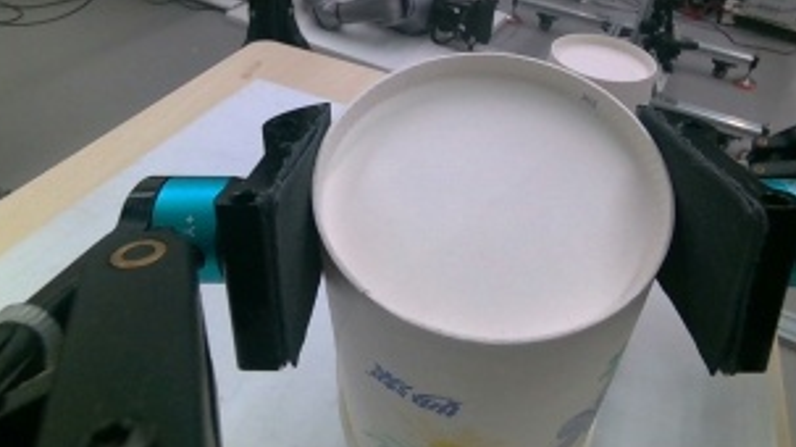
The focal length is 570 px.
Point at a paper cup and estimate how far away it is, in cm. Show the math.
Location: (600, 56)
Edges: (566, 36), (653, 90)
Size in pixels = √((653 - 566)² + (90 - 36)²) = 102 px
Physical size ≈ 5.3 cm
Distance from the camera = focal length × physical size / size in pixels = 570 × 5.3 / 102 = 29.6 cm
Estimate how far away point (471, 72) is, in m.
0.10
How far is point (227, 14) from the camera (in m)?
2.15
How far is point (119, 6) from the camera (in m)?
2.14
